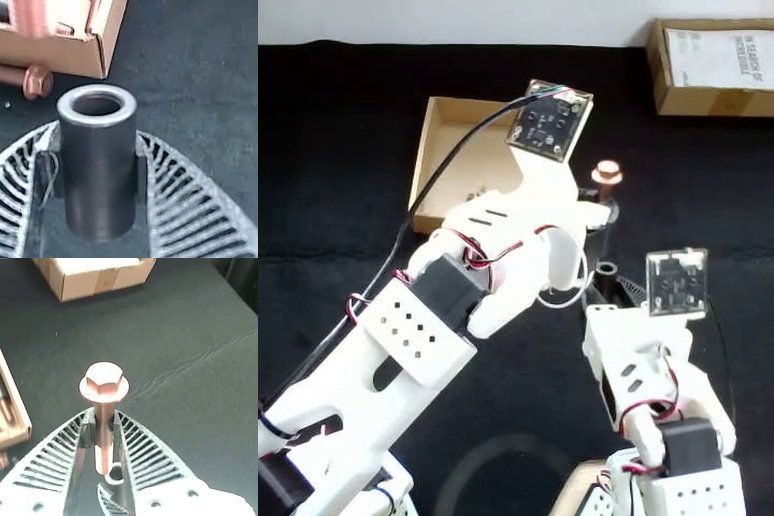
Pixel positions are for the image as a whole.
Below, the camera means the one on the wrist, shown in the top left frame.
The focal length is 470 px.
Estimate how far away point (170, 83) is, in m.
0.263
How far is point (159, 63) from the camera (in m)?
0.271
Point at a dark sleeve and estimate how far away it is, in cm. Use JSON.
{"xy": [95, 160], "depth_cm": 11.6}
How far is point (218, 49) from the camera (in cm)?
27.3
